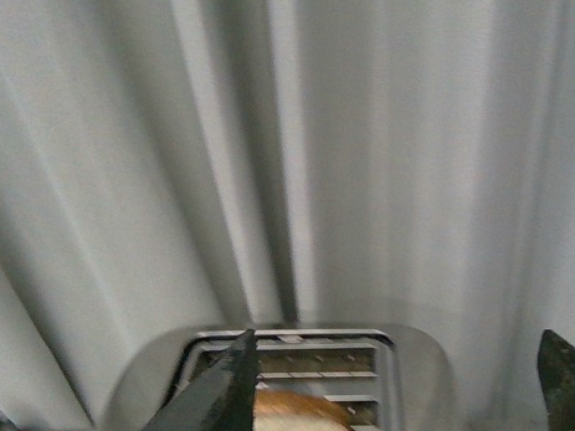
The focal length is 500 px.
Given the wrist camera frame, should the end effector be moved up or down to point directly at the toaster at x=430, y=405?
down

In this image, is the bread at x=297, y=417 less than 10 centimetres from the tips of the fingers? True or false?
false

Right or left: which way to slide the gripper toward the toaster at x=430, y=405?
right

camera to the toaster at x=430, y=405 distance pls
I need it in cm.
approximately 34.0 centimetres

